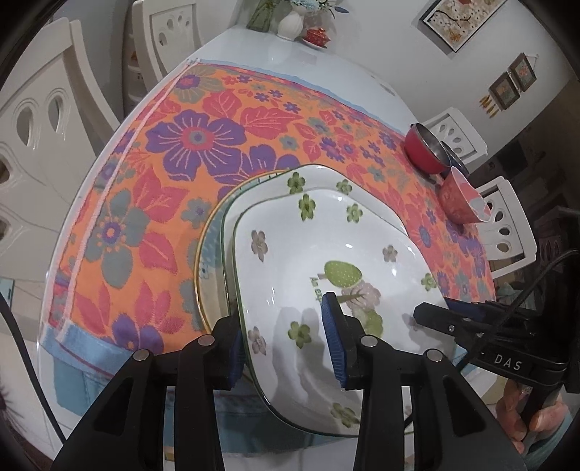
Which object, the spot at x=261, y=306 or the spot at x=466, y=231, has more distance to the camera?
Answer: spot at x=466, y=231
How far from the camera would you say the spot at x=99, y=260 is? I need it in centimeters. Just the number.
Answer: 12.4
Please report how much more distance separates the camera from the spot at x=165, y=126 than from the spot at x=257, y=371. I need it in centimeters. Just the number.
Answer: 11.0
